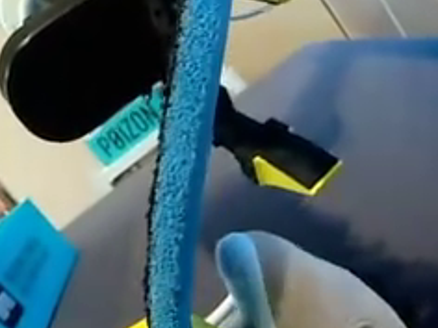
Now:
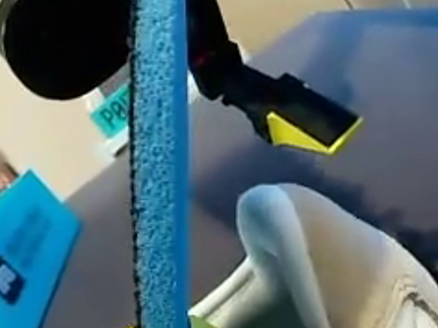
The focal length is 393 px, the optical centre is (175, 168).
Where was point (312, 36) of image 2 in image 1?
[304, 68]
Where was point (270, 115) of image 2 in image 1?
[256, 159]
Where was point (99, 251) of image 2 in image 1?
[96, 279]
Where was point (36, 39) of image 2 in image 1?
[37, 84]
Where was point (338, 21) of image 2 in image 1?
[330, 52]
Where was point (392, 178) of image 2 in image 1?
[377, 210]
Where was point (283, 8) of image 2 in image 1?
[277, 36]
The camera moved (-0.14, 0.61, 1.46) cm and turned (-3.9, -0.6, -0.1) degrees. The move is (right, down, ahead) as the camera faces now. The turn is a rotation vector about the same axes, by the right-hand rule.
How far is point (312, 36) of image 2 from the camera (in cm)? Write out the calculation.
In image 1: (304, 68)
Lens distortion: too large to triangulate
Estimated depth ≈ 68.2 cm
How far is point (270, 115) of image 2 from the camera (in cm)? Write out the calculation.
In image 1: (256, 159)
Lens distortion: small
Corrected for the turn = (256, 159) rotated by (3.9, 0.6, 0.1) degrees = (261, 132)
Shift in y = 132 − 115 = 17 px
Pixels from centre = 132 − 168 = -36 px
Depth = (focal length × move down − pixels from centre × move ahead) / shift = (393 × 0.61 − (-36) × 1.46) / 17 = (239.73 − (-52.56)) / 17 = 292.29 / 17 = 17.2 cm
